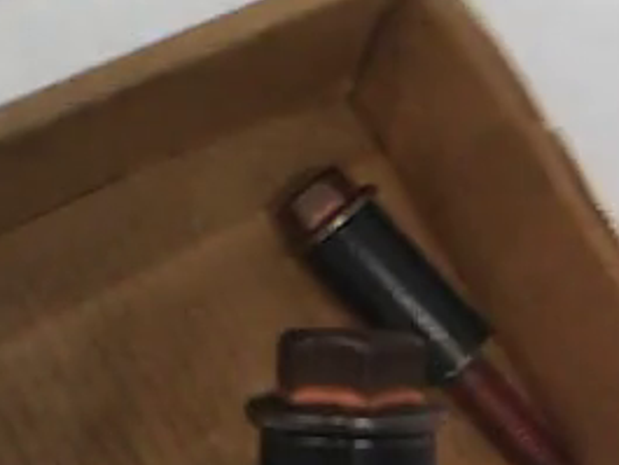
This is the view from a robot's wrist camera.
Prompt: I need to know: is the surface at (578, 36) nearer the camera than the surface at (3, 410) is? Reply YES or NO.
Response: NO

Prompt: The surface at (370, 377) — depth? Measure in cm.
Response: About 10.7 cm.

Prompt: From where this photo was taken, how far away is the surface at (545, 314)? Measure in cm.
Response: It's about 21.1 cm away.

